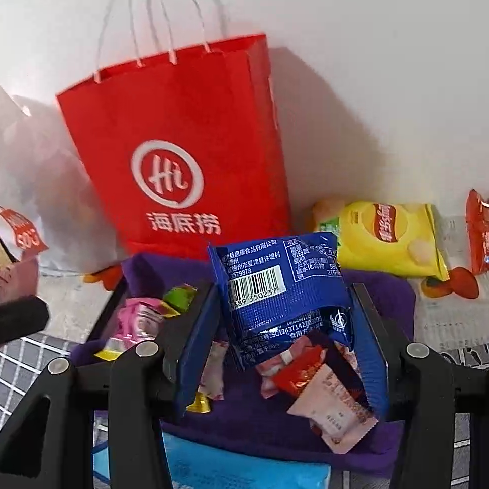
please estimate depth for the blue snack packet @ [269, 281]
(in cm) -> 11.2 cm.
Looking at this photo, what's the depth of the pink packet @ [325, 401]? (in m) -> 0.222 m.
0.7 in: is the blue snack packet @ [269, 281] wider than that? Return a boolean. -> True
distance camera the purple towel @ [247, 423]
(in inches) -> 9.4 in.
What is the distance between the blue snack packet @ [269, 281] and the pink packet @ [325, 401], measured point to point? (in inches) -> 6.9 in.
